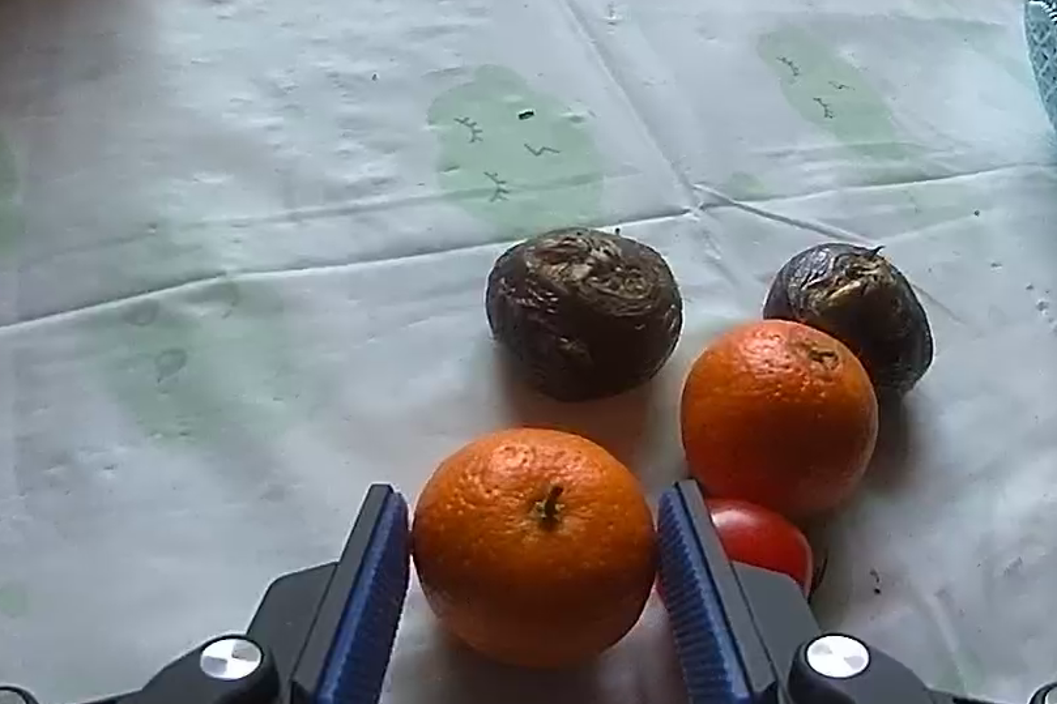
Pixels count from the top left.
<question>gripper aperture needed for the dark brown fruit at [587, 307]?
(1) 0.183m
(2) 0.038m
(3) 0.400m
(4) 0.083m</question>
<answer>(2) 0.038m</answer>
<question>Which of the orange at [536, 532] and the dark brown fruit at [587, 307] is the camera farther from?
(1) the dark brown fruit
(2) the orange</question>
<answer>(1) the dark brown fruit</answer>
<question>Give me the range from the camera to the small red tomato at [761, 537].
(1) 0.065m
(2) 0.033m
(3) 0.017m
(4) 0.127m</question>
<answer>(4) 0.127m</answer>
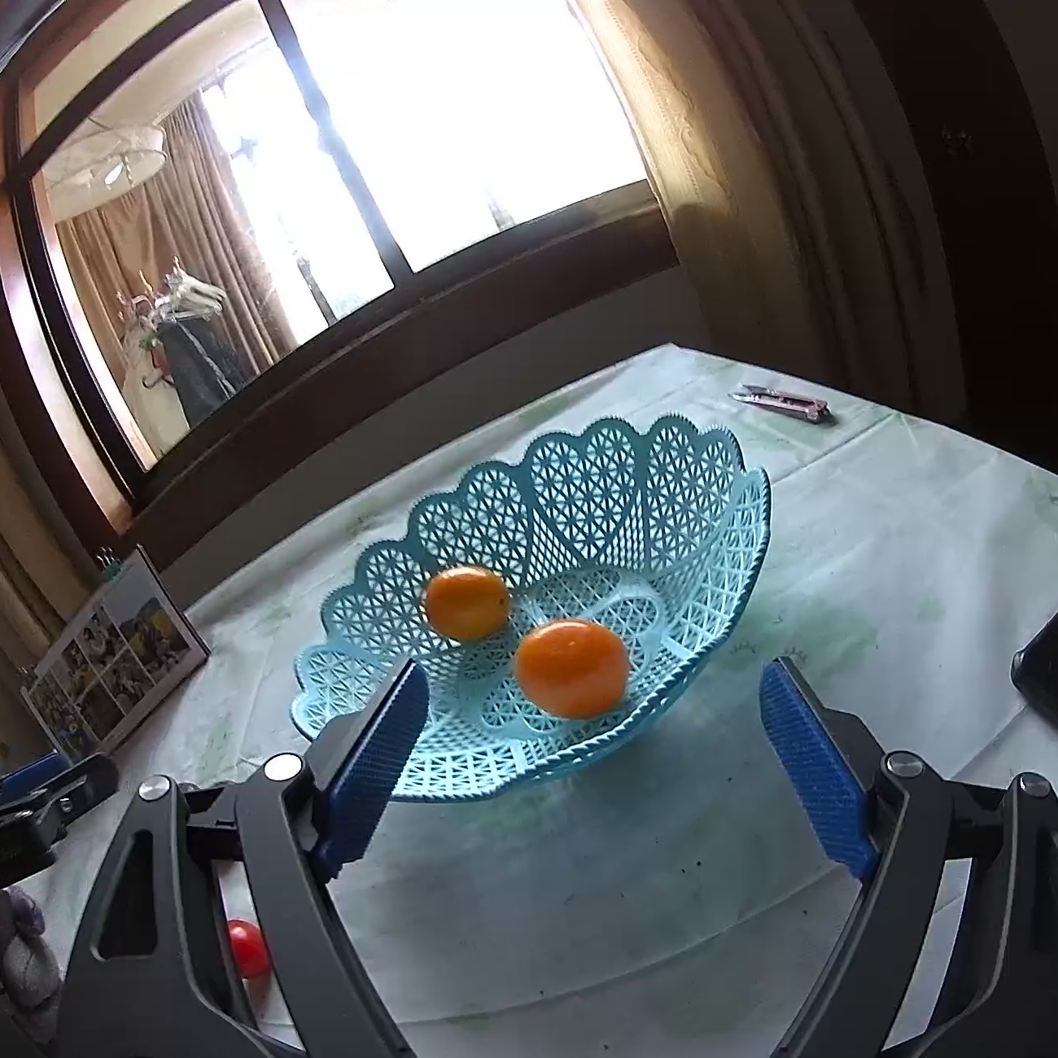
<question>gripper aperture needed for the orange fruit at [570, 666]?
(1) 0.027m
(2) 0.097m
(3) 0.042m
(4) 0.064m</question>
<answer>(3) 0.042m</answer>
<question>Which of the orange fruit at [570, 666] and the light blue lattice plastic basket is the camera farther from?
(1) the orange fruit
(2) the light blue lattice plastic basket</question>
<answer>(2) the light blue lattice plastic basket</answer>
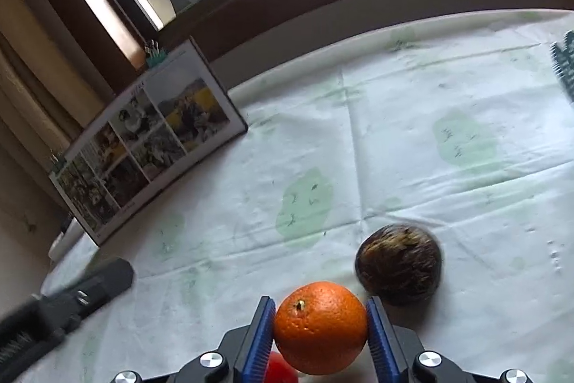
<question>gripper aperture needed for the dark round fruit?
(1) 0.040m
(2) 0.087m</question>
<answer>(1) 0.040m</answer>
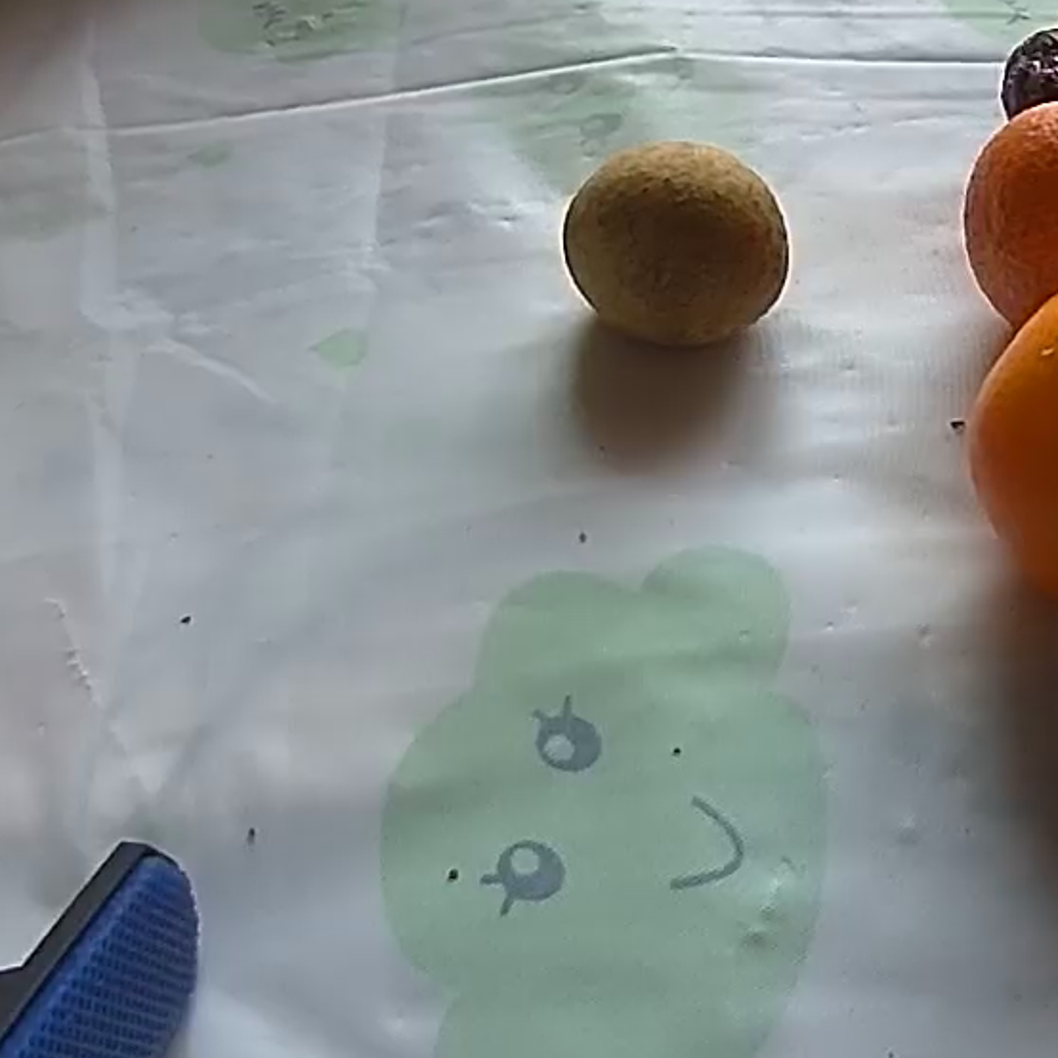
<question>gripper aperture needed for the small tan-brown round fruit at [680, 251]?
(1) 0.041m
(2) 0.028m</question>
<answer>(2) 0.028m</answer>
